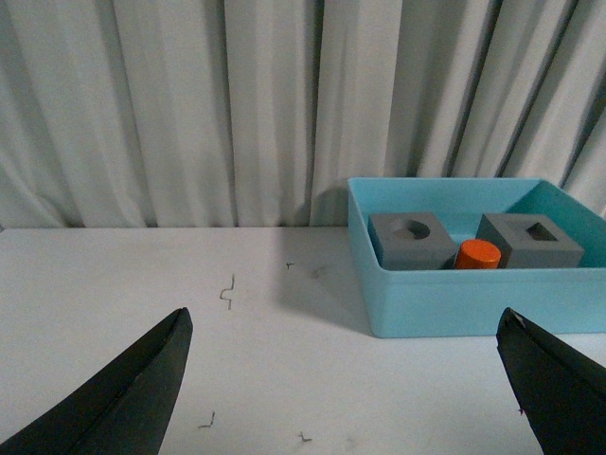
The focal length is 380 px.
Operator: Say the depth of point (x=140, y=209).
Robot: 24.6 in
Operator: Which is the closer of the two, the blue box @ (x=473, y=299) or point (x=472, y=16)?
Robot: the blue box @ (x=473, y=299)
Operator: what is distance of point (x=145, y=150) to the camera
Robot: 21.6 in
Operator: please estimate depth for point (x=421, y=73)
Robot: 20.8 in
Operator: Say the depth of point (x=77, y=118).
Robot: 20.3 in
